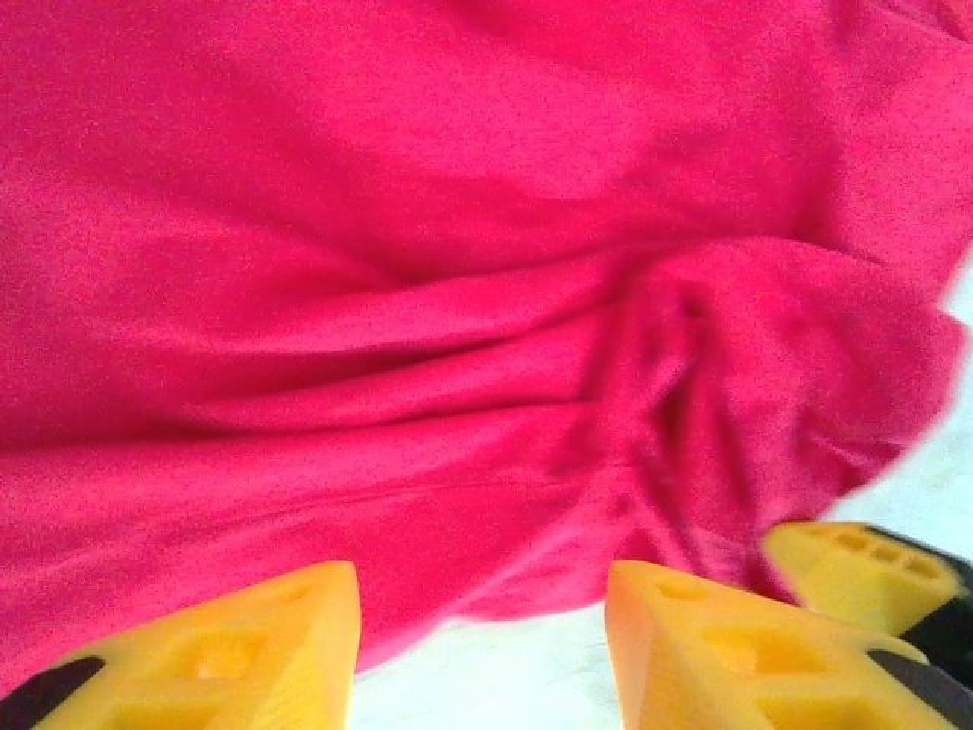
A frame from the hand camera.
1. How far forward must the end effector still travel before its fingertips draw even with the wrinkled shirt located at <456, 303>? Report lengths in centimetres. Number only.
12.4
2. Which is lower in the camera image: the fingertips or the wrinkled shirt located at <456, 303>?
The fingertips.
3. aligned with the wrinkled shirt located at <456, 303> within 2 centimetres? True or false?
True.
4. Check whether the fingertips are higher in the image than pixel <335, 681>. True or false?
True.
